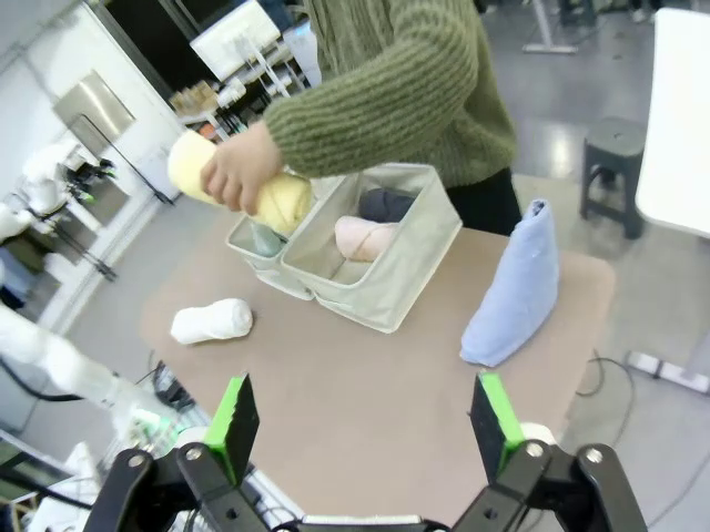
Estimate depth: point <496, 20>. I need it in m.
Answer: 3.507
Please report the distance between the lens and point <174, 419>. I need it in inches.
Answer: 40.8
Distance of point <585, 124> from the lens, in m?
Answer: 2.060
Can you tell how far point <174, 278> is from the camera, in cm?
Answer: 120.5
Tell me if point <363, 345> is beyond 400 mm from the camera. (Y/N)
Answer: Y
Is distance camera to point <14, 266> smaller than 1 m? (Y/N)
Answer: N
